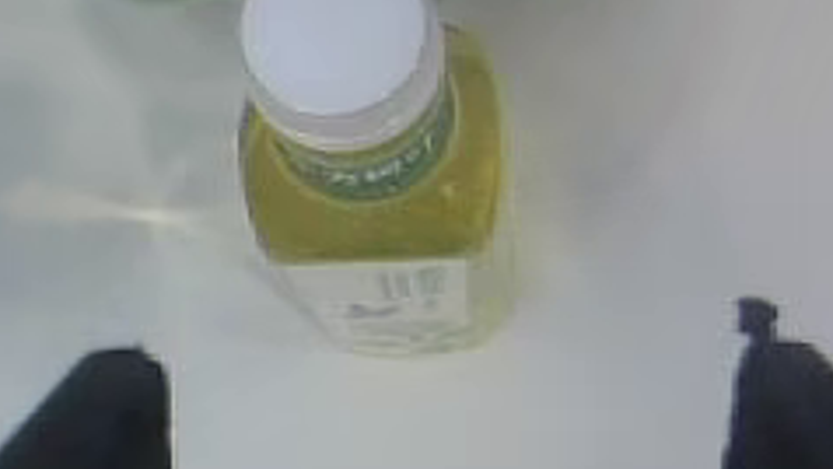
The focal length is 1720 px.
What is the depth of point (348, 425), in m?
0.51
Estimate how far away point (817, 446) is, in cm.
10.1
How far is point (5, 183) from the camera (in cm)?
54.2
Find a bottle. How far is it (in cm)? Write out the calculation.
Pixel: (376, 169)
Opposite edges: (239, 150), (501, 136)
Size in the image = √((501 − 239)² + (150 − 136)²) = 262 px
Physical size ≈ 6.0 cm
Distance from the camera = focal length × physical size ÷ size in the image = 1720 × 6.0 ÷ 262 = 39.4 cm
